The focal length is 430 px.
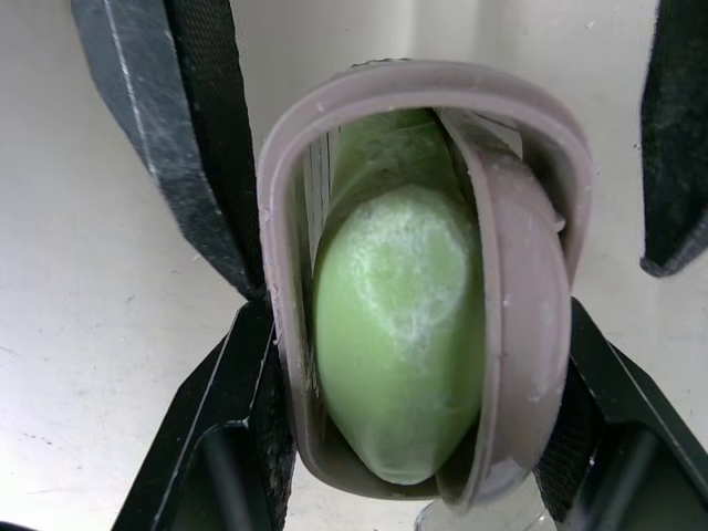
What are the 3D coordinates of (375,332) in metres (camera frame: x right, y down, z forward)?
(0.002, 0.008, 0.054)

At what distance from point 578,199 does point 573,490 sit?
43 millimetres

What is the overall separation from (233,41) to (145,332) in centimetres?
12.0

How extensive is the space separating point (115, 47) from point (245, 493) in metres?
0.062

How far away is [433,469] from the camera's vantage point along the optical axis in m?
0.062

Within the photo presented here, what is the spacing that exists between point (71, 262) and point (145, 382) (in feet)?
0.161

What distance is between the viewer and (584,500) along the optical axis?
6.1 centimetres

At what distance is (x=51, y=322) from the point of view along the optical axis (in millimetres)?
151

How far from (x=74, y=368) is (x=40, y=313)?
0.076 ft

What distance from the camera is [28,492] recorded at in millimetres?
169

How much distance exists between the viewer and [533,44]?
0.392ft

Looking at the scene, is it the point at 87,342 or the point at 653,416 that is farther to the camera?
the point at 87,342

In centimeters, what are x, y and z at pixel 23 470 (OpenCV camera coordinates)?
(-12.9, 7.9, 16.6)

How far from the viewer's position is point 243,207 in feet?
0.207

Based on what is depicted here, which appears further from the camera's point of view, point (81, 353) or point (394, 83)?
point (81, 353)

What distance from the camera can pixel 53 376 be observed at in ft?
0.514

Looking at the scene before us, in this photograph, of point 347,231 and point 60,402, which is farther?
point 60,402

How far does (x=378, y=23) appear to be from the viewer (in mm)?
119

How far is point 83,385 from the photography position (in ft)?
0.517

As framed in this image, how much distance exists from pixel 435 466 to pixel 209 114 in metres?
0.059

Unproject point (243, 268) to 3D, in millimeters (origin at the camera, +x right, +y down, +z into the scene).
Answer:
(-16, 0, 63)
